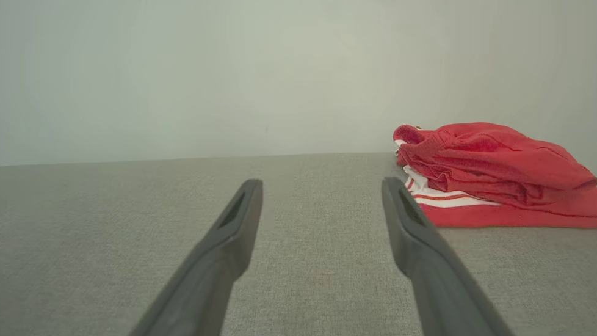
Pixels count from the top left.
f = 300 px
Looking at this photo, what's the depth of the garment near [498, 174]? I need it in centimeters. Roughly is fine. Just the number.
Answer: 27
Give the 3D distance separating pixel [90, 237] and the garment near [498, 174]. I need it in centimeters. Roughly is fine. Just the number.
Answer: 39
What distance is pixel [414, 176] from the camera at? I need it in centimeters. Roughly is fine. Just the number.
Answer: 34
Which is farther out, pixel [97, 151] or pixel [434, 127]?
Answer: pixel [97, 151]
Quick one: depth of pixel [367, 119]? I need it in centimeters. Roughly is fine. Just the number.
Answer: 60
